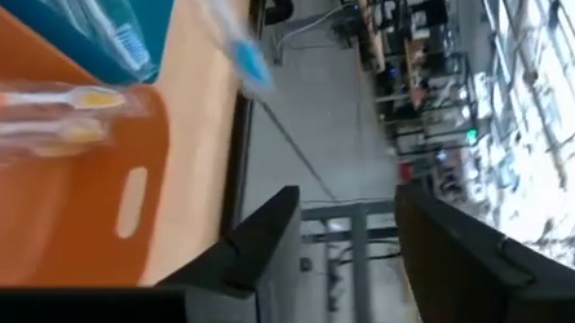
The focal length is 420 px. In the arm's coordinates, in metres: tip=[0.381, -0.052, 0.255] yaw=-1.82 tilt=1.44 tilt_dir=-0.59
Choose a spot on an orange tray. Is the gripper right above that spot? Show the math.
Orange tray: at (10, 225)
Where the gripper would land: left of the picture
Error right in the picture ≈ 0.046 m
Error up in the picture ≈ 0.077 m
Picture right, in the arm's axes = (cos(yaw), sin(yaw)) = (cos(-1.82), sin(-1.82)) = (-0.247, -0.969)
Picture up, in the arm's axes = (-sin(yaw), cos(yaw)) = (0.969, -0.247)
Move = error right · picture right + error up · picture up = 0.046 · (-0.247, -0.969) + 0.077 · (0.969, -0.247) = (0.063, -0.064) m
Goal = tip + move = (0.381, -0.052) + (0.063, -0.064) = (0.444, -0.116) m
Distance to move = √(0.063² + (-0.064)²) = 0.090 m
Lined up (within 0.02 m)? 0.090 ≥ 0.02, so no
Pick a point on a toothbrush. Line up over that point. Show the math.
Toothbrush: at (128, 44)
Where the gripper would land: left of the picture
Error right in the picture ≈ 0.006 m
Error up in the picture ≈ 0.178 m
Picture right, in the arm's axes = (cos(yaw), sin(yaw)) = (cos(-1.82), sin(-1.82)) = (-0.247, -0.969)
Picture up, in the arm's axes = (-sin(yaw), cos(yaw)) = (0.969, -0.247)
Move = error right · picture right + error up · picture up = 0.006 · (-0.247, -0.969) + 0.178 · (0.969, -0.247) = (0.171, -0.050) m
Goal = tip + move = (0.381, -0.052) + (0.171, -0.050) = (0.552, -0.102) m
Distance to move = √(0.171² + (-0.050)²) = 0.178 m
Lined up already (within 0.02 m)? 0.178 ≥ 0.02, so no
